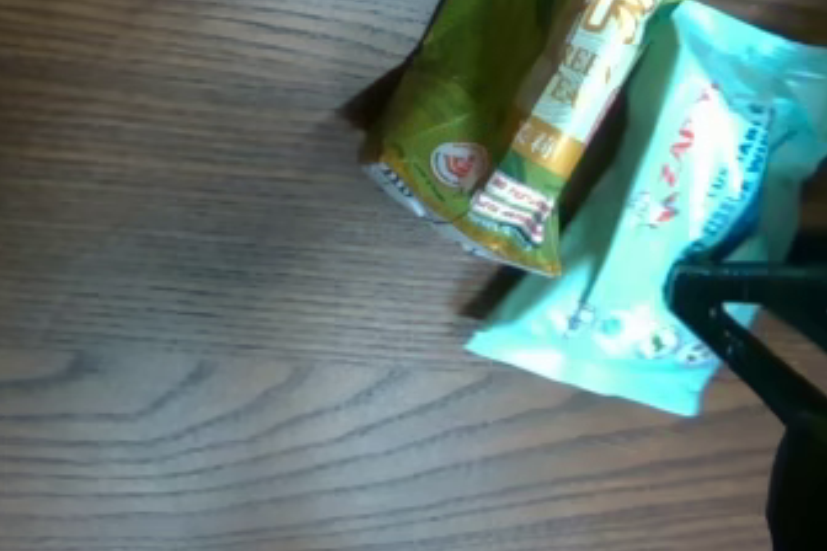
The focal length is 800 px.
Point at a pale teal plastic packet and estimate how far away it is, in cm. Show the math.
Pixel: (747, 99)
Opposite edges: (589, 390), (790, 43)
Span in the image = √((790 - 589)² + (390 - 43)²) = 401 px
Real span ≈ 11.7 cm
Depth = focal length · real span / span in the image = 800 · 11.7 / 401 = 23.3 cm
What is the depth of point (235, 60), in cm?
22.8
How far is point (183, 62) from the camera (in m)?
0.23
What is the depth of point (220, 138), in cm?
23.4
